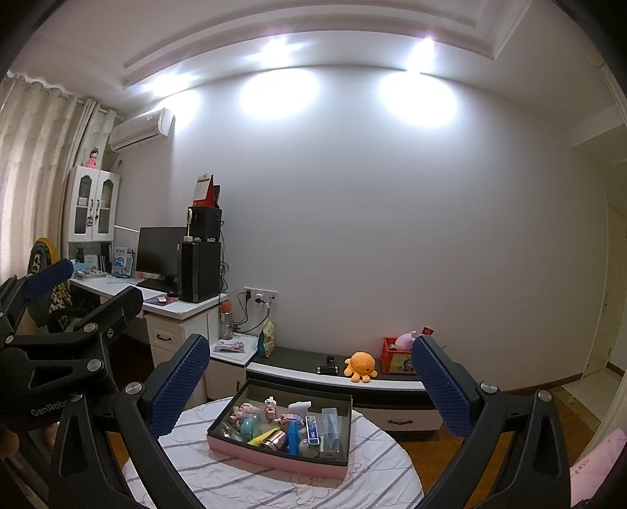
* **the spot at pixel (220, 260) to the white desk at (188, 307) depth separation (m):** 0.32
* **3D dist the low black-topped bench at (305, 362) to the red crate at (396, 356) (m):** 0.55
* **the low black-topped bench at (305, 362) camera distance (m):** 1.41
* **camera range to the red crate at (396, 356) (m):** 1.28
